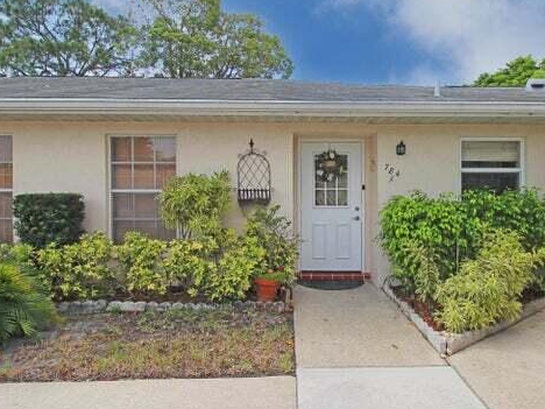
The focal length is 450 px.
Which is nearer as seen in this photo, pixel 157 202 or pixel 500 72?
pixel 157 202

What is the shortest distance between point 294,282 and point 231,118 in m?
2.43

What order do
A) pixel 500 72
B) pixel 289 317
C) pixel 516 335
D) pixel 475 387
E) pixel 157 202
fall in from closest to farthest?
pixel 475 387, pixel 516 335, pixel 289 317, pixel 157 202, pixel 500 72

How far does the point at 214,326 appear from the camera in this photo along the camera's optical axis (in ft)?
16.2

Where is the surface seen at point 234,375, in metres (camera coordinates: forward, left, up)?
(3.66, 0.31, -1.42)

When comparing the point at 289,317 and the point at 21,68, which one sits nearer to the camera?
the point at 289,317

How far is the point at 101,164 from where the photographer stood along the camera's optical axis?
258 inches

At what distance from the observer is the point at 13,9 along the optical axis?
25968mm

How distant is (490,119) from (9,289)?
609cm

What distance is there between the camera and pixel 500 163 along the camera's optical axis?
6.65 m

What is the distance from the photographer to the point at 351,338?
4.50 meters

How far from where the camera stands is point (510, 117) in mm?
5954

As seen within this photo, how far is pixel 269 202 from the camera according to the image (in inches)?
258

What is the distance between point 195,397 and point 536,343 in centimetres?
327

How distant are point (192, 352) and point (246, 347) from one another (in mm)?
501

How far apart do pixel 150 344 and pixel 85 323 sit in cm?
123

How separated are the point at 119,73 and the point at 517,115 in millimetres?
23024

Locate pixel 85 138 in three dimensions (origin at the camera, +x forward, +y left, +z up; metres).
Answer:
(6.56, 2.64, 0.93)

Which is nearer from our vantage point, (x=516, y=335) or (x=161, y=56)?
(x=516, y=335)

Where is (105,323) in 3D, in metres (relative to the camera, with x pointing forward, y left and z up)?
(5.18, 1.91, -1.37)

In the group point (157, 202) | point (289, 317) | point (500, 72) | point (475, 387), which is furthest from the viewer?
point (500, 72)

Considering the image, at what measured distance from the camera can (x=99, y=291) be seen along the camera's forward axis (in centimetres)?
593

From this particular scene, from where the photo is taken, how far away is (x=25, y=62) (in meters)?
24.7
